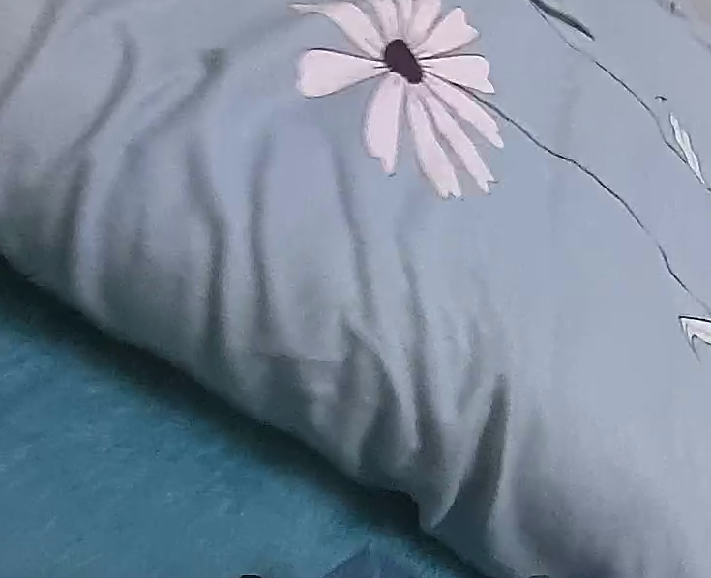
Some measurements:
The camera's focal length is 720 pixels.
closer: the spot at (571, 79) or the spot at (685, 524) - the spot at (685, 524)
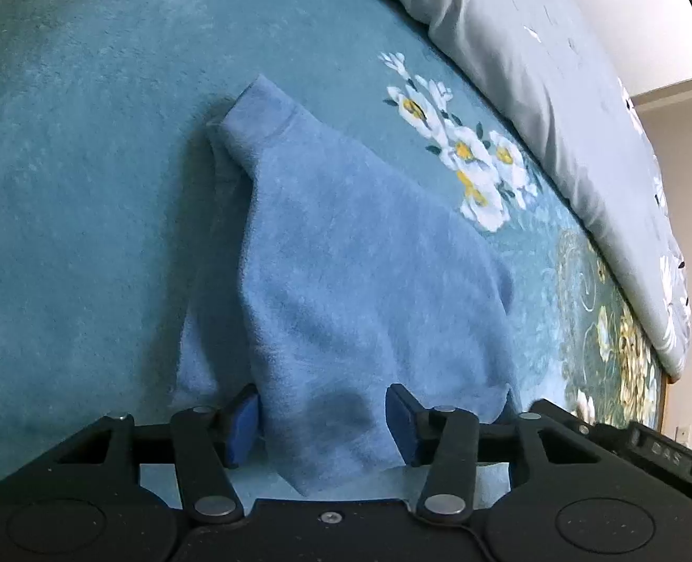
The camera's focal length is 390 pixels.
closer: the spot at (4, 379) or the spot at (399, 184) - the spot at (4, 379)
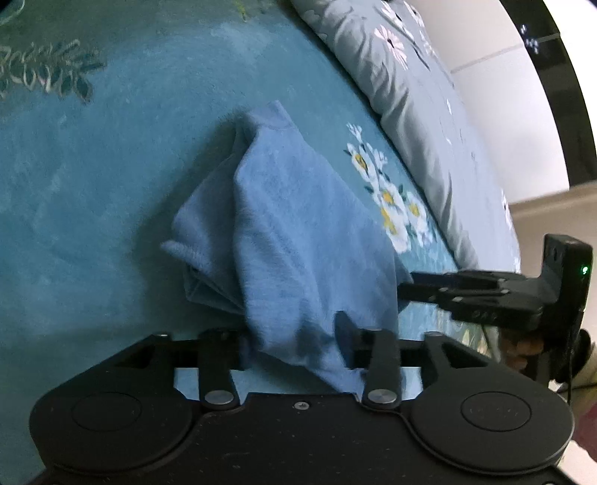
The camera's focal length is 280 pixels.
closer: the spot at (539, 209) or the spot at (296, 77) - the spot at (296, 77)
